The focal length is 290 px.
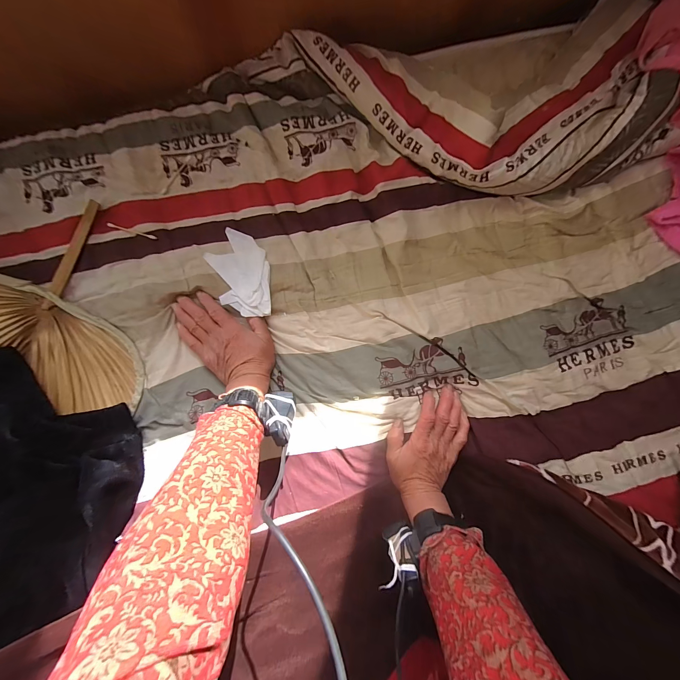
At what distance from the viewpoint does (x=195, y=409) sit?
44.3 cm

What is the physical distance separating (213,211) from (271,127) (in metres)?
0.15

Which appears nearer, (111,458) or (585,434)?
(111,458)

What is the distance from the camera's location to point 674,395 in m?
0.48

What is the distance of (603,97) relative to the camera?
1.480ft

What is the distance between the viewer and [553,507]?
0.42 metres

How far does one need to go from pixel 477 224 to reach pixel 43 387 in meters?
0.70

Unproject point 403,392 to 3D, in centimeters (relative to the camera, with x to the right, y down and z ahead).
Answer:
(10.0, 8.2, 45.7)

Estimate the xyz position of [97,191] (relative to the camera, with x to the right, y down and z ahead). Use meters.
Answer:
(-0.356, -0.218, 0.428)

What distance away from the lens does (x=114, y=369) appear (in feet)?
1.47

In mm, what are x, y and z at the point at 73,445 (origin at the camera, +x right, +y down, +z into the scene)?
(-367, 145, 401)

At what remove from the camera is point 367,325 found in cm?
44.5

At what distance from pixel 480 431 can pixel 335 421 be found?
0.23 metres

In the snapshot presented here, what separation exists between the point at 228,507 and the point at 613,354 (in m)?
0.59

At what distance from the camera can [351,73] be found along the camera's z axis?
412 millimetres

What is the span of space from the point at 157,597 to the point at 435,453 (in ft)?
1.19

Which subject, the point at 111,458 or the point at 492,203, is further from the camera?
the point at 492,203

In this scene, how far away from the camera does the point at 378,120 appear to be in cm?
42.8

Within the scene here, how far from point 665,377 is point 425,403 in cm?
40.3

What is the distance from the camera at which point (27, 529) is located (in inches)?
15.16
